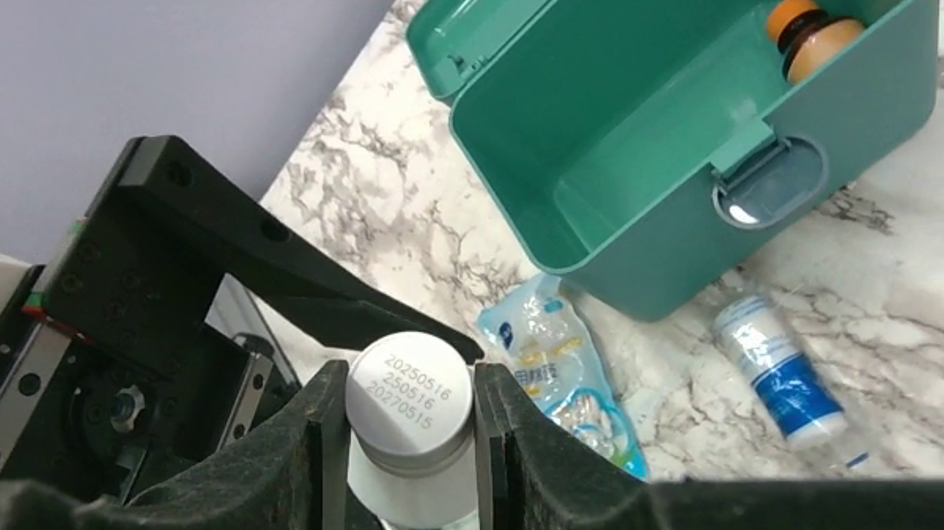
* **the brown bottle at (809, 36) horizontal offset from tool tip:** right by 21.6 cm
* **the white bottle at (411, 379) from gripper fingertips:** 1.4 cm
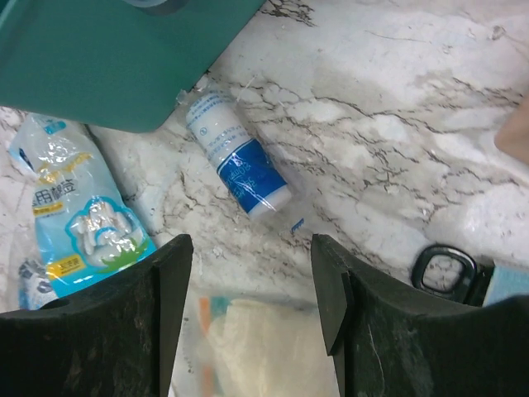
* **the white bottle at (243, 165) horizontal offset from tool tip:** left by 0.5 cm
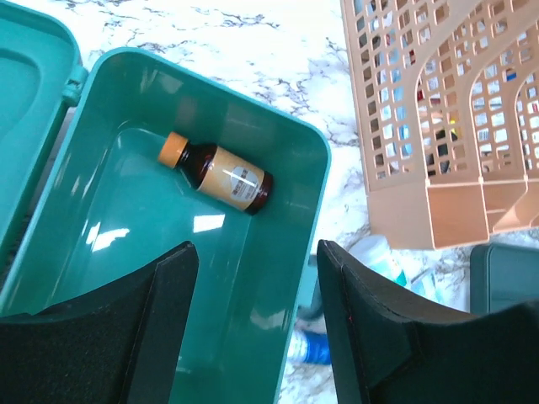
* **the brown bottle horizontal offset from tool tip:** left by 3.8 cm
